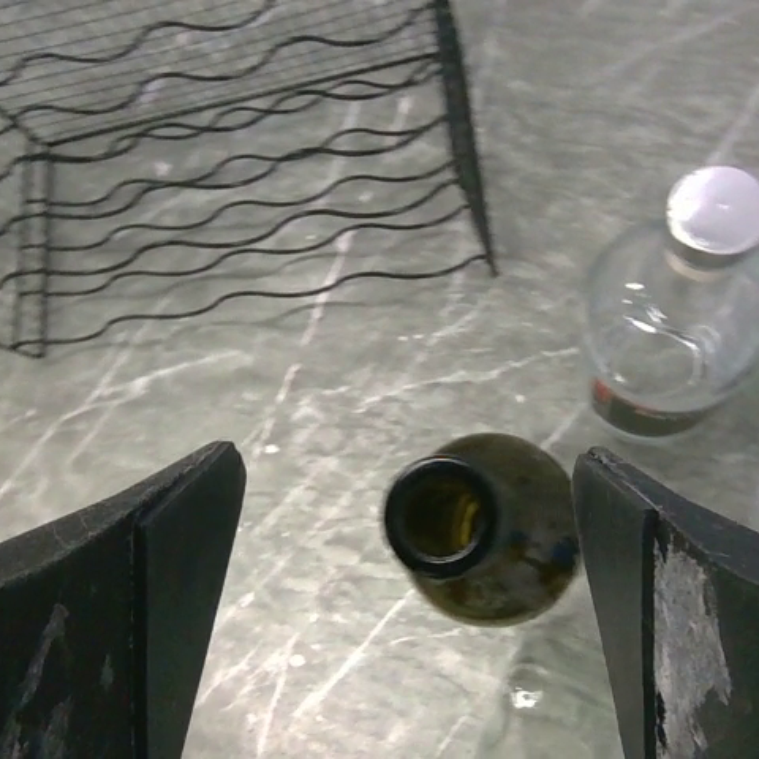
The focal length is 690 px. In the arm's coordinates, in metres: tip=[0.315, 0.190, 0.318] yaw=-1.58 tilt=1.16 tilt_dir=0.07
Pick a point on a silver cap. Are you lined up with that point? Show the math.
Silver cap: at (720, 206)
Where the gripper would land if lowered vertically: (423, 474)
Offset right in the image ~ 0.090 m
Offset up in the image ~ 0.094 m
Image right, in the arm's axes = (cos(yaw), sin(yaw)) = (cos(-1.58), sin(-1.58)) = (-0.009, -1.000)
Image up, in the arm's axes = (-sin(yaw), cos(yaw)) = (1.000, -0.009)
Move = offset right * image right + offset up * image up = 0.090 * (-0.009, -1.000) + 0.094 * (1.000, -0.009) = (0.093, -0.091) m
Target = tip + move = (0.315, 0.190) + (0.093, -0.091) = (0.408, 0.099) m
Distance to move = sqrt(0.093**2 + (-0.091)**2) = 0.130 m
Lined up (within 0.02 m)? 0.130 >= 0.02, so no
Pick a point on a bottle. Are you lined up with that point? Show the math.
Bottle: at (669, 347)
Where the gripper would land if lowered vertically: (423, 474)
Offset right in the image ~ 0.084 m
Offset up in the image ~ 0.075 m
Image right, in the arm's axes = (cos(yaw), sin(yaw)) = (cos(-1.58), sin(-1.58)) = (-0.009, -1.000)
Image up, in the arm's axes = (-sin(yaw), cos(yaw)) = (1.000, -0.009)
Move = offset right * image right + offset up * image up = 0.084 * (-0.009, -1.000) + 0.075 * (1.000, -0.009) = (0.074, -0.085) m
Target = tip + move = (0.315, 0.190) + (0.074, -0.085) = (0.389, 0.105) m
Distance to move = sqrt(0.074**2 + (-0.085)**2) = 0.113 m
Lined up (within 0.02 m)? 0.113 >= 0.02, so no
